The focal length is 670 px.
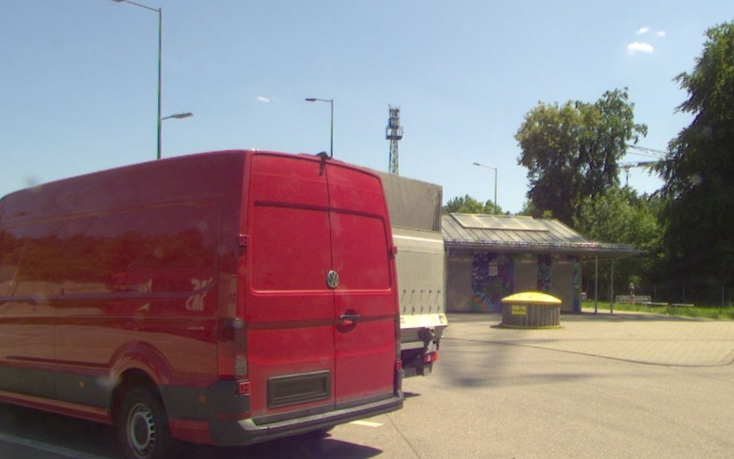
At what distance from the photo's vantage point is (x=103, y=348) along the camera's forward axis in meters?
6.01

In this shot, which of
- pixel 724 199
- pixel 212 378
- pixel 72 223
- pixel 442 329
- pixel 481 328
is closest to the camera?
pixel 212 378

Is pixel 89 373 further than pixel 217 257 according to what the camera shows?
Yes

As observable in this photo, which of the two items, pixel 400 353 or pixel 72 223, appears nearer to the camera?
pixel 400 353

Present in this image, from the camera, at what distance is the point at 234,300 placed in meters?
4.99

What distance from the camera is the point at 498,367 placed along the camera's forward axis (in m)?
12.3

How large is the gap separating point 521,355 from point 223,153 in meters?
10.4

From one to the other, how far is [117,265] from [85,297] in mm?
555

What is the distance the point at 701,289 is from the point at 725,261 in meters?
5.09

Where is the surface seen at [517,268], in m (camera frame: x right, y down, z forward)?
(6.72, 1.68, 29.28)

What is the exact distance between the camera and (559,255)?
2950cm

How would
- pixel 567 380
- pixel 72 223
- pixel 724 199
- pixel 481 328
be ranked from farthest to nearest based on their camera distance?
pixel 724 199, pixel 481 328, pixel 567 380, pixel 72 223

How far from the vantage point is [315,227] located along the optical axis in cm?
554

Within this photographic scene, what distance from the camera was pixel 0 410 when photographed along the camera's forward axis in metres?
8.65

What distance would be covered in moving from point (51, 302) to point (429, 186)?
484 cm

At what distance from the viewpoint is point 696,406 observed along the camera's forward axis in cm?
791

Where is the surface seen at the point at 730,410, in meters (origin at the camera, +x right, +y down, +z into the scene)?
(4.39, 2.09, 7.55)

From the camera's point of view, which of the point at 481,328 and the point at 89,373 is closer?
the point at 89,373

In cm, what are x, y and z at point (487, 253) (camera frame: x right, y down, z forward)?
(536, 103, 2916)

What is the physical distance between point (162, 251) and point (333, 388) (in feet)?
5.69

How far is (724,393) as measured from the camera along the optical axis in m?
8.77

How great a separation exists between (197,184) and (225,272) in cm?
82

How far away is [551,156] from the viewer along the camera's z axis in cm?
6221
